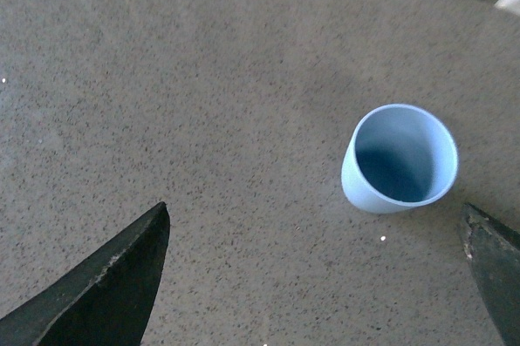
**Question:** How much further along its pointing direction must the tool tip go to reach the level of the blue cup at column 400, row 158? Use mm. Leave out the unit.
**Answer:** 194

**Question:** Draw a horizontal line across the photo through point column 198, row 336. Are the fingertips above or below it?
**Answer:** above

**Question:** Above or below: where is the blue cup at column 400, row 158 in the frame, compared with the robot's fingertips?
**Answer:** above

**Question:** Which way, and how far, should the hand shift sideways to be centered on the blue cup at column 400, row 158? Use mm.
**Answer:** right: 105

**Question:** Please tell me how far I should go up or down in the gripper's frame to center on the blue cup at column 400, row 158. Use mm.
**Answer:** down: 105

